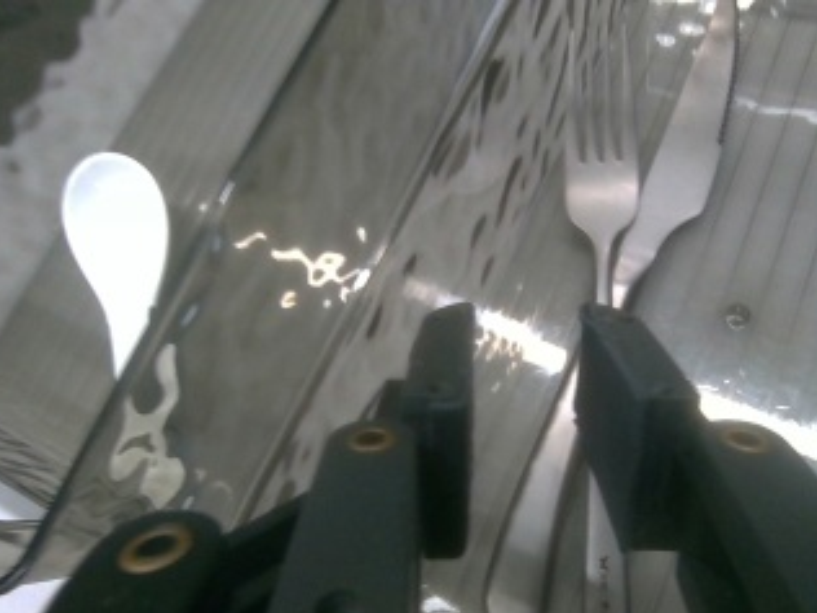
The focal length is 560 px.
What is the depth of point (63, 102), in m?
0.231
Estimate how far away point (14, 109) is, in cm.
21.6
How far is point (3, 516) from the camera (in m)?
0.207
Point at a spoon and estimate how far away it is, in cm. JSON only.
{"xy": [115, 205], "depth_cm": 21.4}
